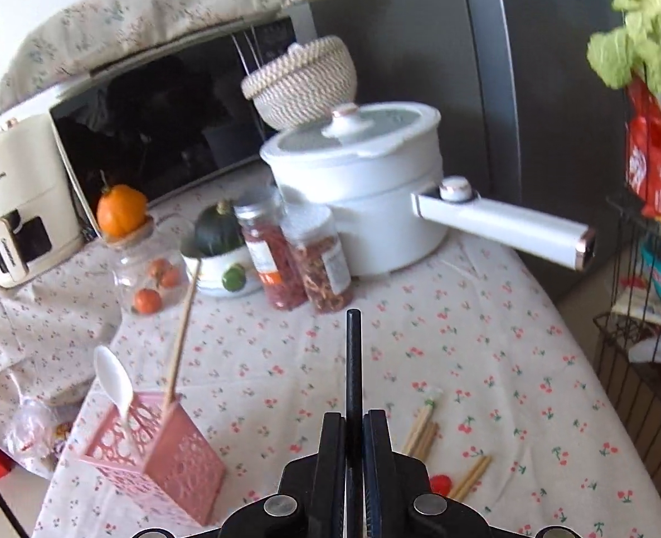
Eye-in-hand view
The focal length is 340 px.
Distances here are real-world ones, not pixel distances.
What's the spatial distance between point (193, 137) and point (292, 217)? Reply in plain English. The real-world distance between point (193, 137) and point (292, 217) is approximately 13.5 inches.
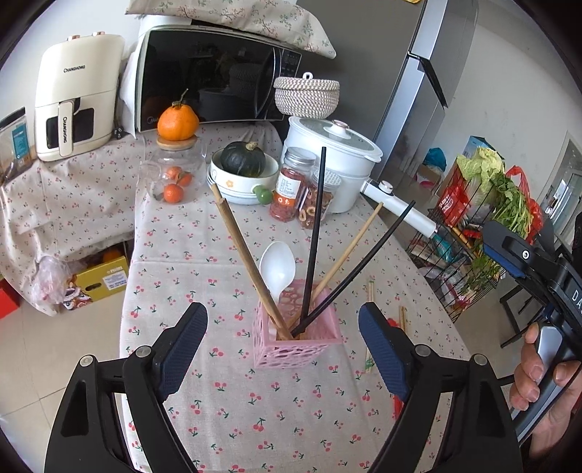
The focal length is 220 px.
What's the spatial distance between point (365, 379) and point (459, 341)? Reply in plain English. The real-world distance between point (365, 379) and point (459, 341) is approximately 10.8 inches.
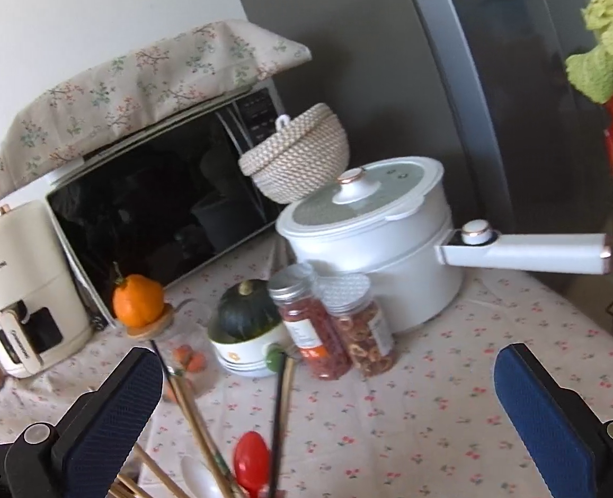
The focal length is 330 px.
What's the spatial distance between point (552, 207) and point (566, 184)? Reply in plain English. The real-world distance between point (552, 207) and point (566, 184) is approximately 4.3 inches.
